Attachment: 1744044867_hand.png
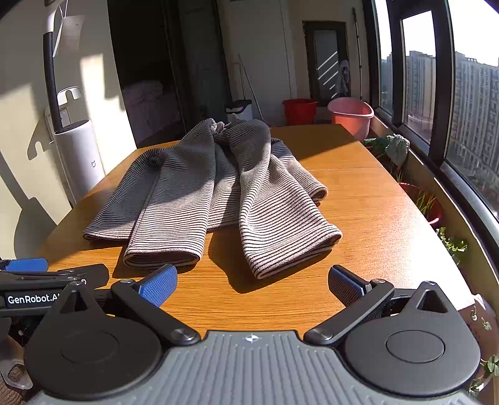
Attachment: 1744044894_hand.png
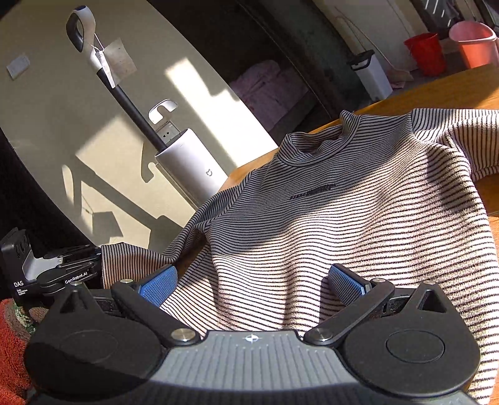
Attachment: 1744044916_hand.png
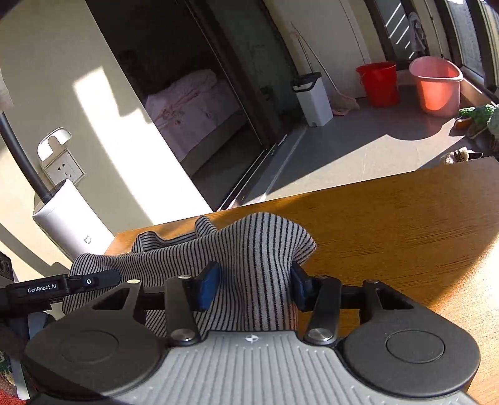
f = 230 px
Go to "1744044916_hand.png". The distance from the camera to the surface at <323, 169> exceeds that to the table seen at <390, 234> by 3.4ft.
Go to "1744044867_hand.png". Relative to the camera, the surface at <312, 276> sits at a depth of 0.6ft.
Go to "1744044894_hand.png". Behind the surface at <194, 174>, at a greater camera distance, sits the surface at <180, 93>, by 0.7ft.
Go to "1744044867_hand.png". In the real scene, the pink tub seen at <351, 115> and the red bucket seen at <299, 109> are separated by 1.6ft, point to point.
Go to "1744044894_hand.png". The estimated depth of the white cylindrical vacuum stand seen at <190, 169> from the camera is 1.6ft.
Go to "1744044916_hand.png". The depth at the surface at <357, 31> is 4.2ft.
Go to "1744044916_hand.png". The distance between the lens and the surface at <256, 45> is 5.0ft.
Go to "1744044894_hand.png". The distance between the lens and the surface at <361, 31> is 4.4ft.
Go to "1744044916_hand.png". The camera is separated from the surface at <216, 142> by 5.9ft.
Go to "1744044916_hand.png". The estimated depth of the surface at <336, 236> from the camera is 0.6ft.
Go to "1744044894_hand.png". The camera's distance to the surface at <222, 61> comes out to 5.0ft.
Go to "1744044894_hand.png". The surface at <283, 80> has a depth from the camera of 6.0ft.
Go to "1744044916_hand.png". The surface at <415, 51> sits 3.8ft from the camera.
